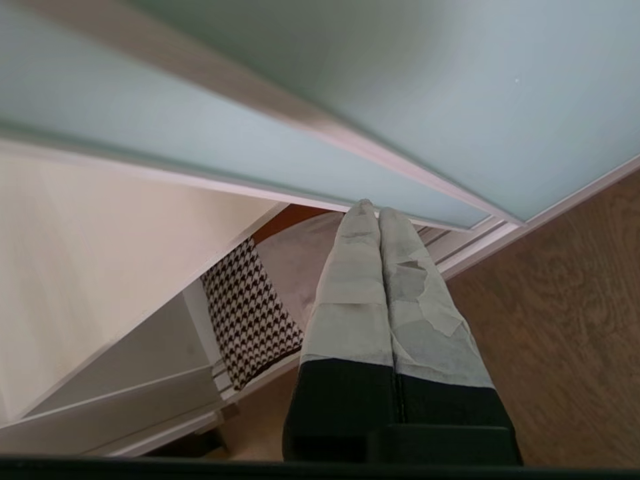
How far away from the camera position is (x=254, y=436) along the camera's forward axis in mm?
1126

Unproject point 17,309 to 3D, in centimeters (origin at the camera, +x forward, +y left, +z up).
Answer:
(70.8, 49.2, -11.3)

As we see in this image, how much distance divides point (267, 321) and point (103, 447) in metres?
0.392

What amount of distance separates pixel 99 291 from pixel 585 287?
817 millimetres

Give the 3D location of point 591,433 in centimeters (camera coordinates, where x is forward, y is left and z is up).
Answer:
(76.2, -49.8, -35.6)

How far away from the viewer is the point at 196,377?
1.108m

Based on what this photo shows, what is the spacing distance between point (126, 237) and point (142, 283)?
0.214 ft

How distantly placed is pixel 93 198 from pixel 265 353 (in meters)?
0.484

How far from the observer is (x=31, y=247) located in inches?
27.19

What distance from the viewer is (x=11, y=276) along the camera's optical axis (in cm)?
72.6

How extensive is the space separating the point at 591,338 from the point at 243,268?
686 millimetres

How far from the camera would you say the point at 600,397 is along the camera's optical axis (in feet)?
2.488

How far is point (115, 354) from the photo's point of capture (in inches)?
37.10

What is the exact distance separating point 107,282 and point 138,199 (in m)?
0.128

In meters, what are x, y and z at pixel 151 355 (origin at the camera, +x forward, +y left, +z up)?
(1.024, 0.399, -0.273)

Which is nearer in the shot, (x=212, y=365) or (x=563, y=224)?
(x=563, y=224)

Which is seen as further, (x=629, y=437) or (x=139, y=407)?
(x=139, y=407)

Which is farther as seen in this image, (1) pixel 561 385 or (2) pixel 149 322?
(2) pixel 149 322

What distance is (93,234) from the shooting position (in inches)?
23.61

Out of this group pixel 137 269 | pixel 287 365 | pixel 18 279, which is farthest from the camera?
pixel 287 365

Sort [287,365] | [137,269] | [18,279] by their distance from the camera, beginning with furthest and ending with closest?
[287,365] > [18,279] > [137,269]

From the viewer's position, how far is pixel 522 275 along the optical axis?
83.5 cm

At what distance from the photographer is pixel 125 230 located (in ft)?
1.842
